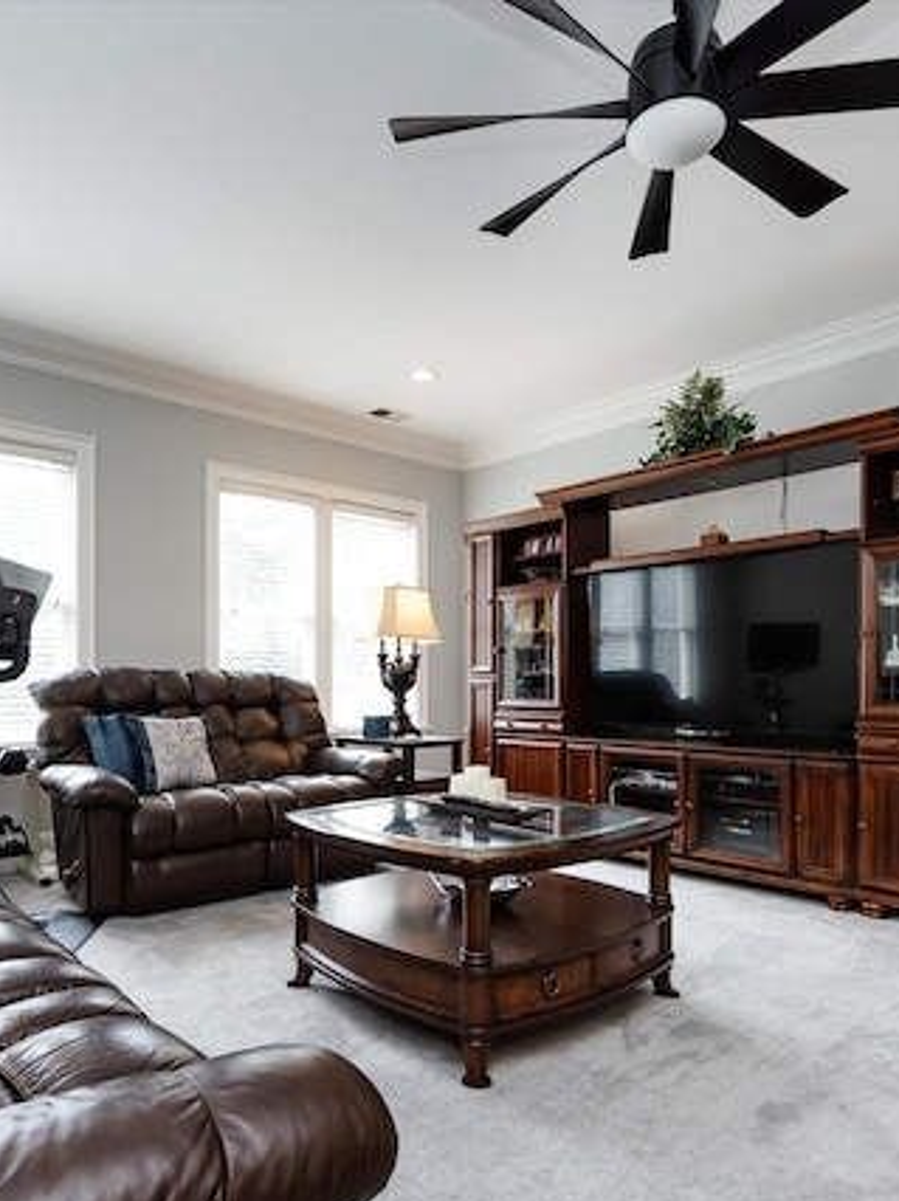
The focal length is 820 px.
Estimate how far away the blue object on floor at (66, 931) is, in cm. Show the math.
Endpoints: (38, 915), (84, 946)
Actual span ~ 23.2 cm
Apparent span = sqrt((84 - 38)**2 + (946 - 915)**2) = 55 px
Depth = focal length * actual span / apparent span = 820 * 23.2 / 55 = 345.9 cm
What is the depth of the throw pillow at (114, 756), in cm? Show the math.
Endpoints: (116, 713), (136, 790)
Actual span ~ 38.7 cm
Apparent span = sqrt((136 - 116)**2 + (790 - 713)**2) = 80 px
Depth = focal length * actual span / apparent span = 820 * 38.7 / 80 = 396.7 cm
